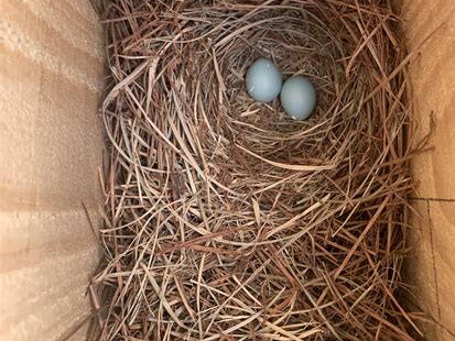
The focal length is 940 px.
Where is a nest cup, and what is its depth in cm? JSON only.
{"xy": [251, 180], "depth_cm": 40.0}
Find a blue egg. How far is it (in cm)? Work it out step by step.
Position in the image: (263, 80)
Opposite edges: (261, 57), (266, 102)
Apparent size = sqrt((266 - 261)^2 + (102 - 57)^2) = 45 px
Actual size: about 2.0 cm
Depth = focal length * actual size / apparent size = 940 * 2.0 / 45 = 41.8 cm
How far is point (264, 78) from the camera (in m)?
0.418
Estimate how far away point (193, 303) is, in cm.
38.4
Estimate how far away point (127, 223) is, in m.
0.389
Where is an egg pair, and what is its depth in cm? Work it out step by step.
Position in the image: (274, 86)
Opposite edges: (248, 69), (313, 108)
Apparent size = sqrt((313 - 248)^2 + (108 - 69)^2) = 76 px
Actual size: about 3.4 cm
Depth = focal length * actual size / apparent size = 940 * 3.4 / 76 = 42.1 cm
